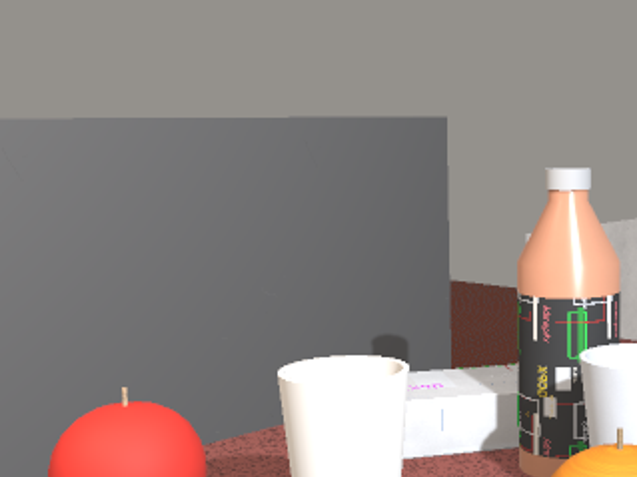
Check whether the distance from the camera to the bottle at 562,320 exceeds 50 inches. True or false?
False.
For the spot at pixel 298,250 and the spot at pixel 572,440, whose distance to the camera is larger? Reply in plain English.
The spot at pixel 298,250 is further.
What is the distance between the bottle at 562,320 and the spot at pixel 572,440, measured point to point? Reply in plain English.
Straight line: 3.1 inches.
